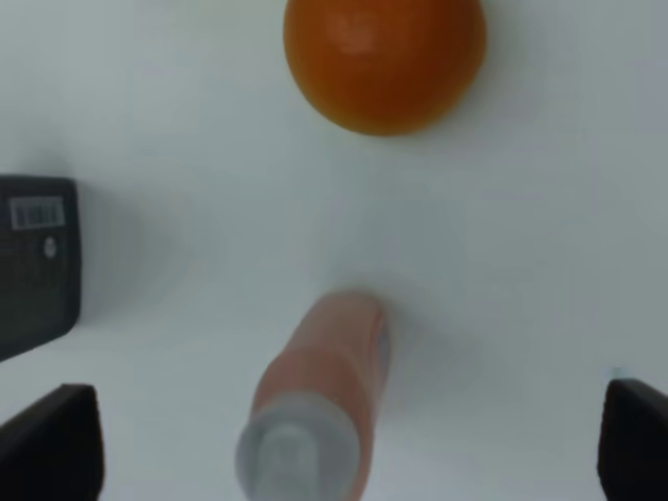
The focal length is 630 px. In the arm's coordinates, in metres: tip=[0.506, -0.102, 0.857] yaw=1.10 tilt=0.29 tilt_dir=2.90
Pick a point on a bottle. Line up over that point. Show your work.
Bottle: pixel (305, 446)
Going straight down, the gripper lands at: (366, 313)
Error right in the picture ≈ -0.013 m
Error up in the picture ≈ -0.014 m
Picture right, in the arm's axes = (cos(yaw), sin(yaw)) = (cos(1.10), sin(1.10)) = (0.454, 0.891)
Picture up, in the arm's axes = (-sin(yaw), cos(yaw)) = (-0.891, 0.454)
Move = error right · picture right + error up · picture up = -0.013 · (0.454, 0.891) + (-0.014) · (-0.891, 0.454) = (0.007, -0.018) m
Goal = tip + move = (0.506, -0.102) + (0.007, -0.018) = (0.513, -0.120) m
Length of the move = √(0.007² + (-0.018)²) = 0.019 m
Lined up already (within 0.02 m)? 0.019 < 0.02, so yes
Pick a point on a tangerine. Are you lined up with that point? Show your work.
Tangerine: pixel (381, 67)
Going straight down, the gripper lands at: (366, 313)
Error right in the picture ≈ 0.005 m
Error up in the picture ≈ 0.079 m
Picture right, in the arm's axes = (cos(yaw), sin(yaw)) = (cos(1.10), sin(1.10)) = (0.454, 0.891)
Picture up, in the arm's axes = (-sin(yaw), cos(yaw)) = (-0.891, 0.454)
Move = error right · picture right + error up · picture up = 0.005 · (0.454, 0.891) + 0.079 · (-0.891, 0.454) = (-0.068, 0.040) m
Goal = tip + move = (0.506, -0.102) + (-0.068, 0.040) = (0.438, -0.062) m
Length of the move = √((-0.068)² + 0.040²) = 0.079 m
Lined up (within 0.02 m)? 0.079 ≥ 0.02, so no
